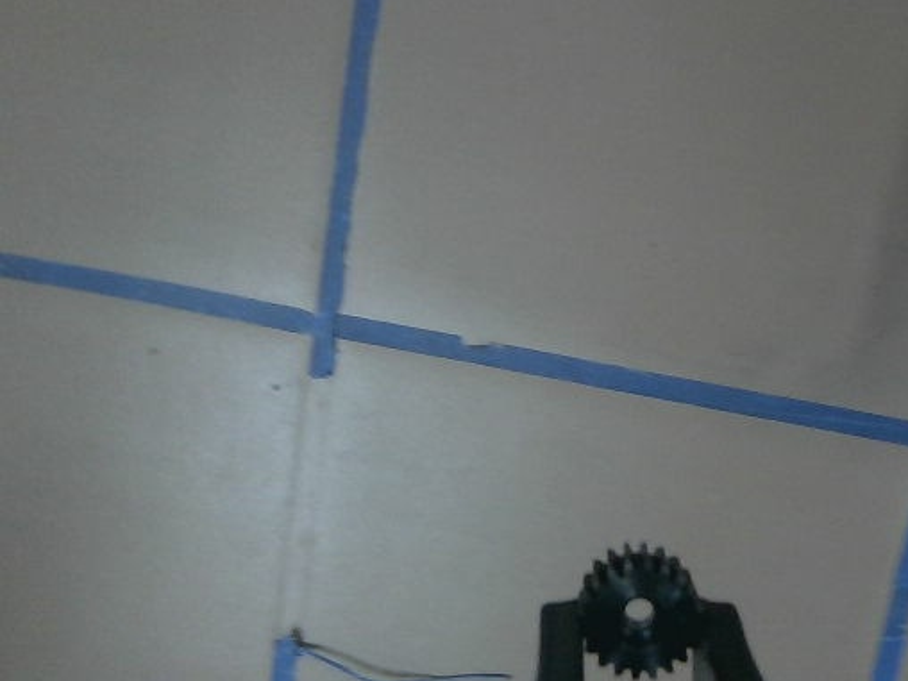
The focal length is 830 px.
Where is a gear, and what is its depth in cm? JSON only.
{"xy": [640, 606], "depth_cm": 15.5}
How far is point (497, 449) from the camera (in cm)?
33.7
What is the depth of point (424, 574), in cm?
34.8
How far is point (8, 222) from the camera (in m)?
0.336
